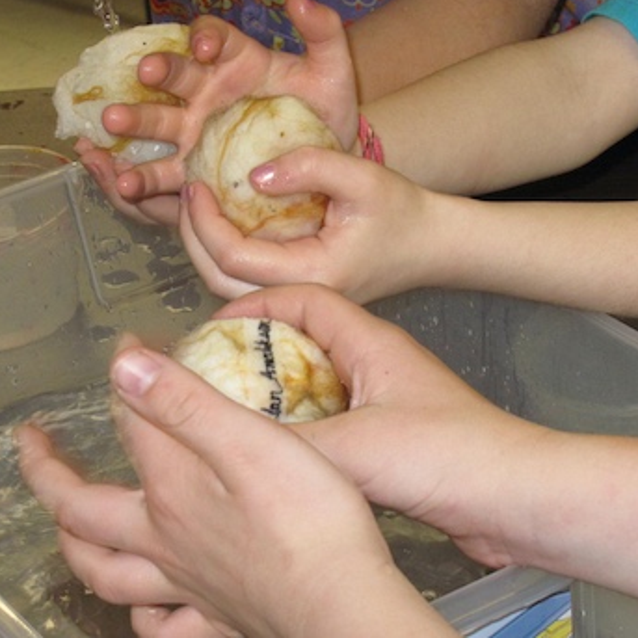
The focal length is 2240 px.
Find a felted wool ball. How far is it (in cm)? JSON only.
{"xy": [265, 367], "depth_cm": 87.6}
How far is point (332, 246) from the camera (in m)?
0.93
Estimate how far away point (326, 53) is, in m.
1.00
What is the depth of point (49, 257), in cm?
106.0
